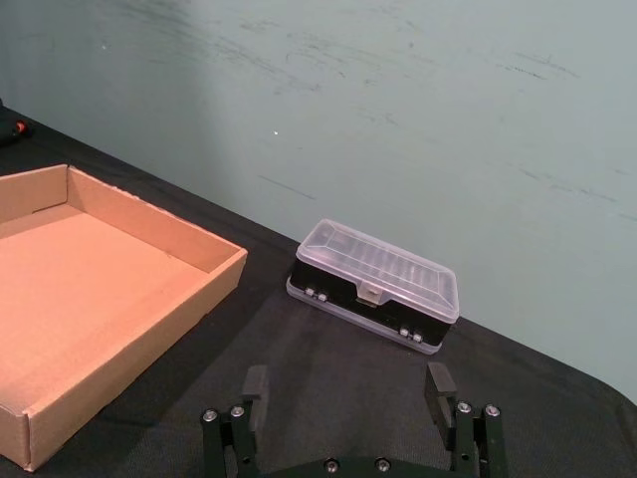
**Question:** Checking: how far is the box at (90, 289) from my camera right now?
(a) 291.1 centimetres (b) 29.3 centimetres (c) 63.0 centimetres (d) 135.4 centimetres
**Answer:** b

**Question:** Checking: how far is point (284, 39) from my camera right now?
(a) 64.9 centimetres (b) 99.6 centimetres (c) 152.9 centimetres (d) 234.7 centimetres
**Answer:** a

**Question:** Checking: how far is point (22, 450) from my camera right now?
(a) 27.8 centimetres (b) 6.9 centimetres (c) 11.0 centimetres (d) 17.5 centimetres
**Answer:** d

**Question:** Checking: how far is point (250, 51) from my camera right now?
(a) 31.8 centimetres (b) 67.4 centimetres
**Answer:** b

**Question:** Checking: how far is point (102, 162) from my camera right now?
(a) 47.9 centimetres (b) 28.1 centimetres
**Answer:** a

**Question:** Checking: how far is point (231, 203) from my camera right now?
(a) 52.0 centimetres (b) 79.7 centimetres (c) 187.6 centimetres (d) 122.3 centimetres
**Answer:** b

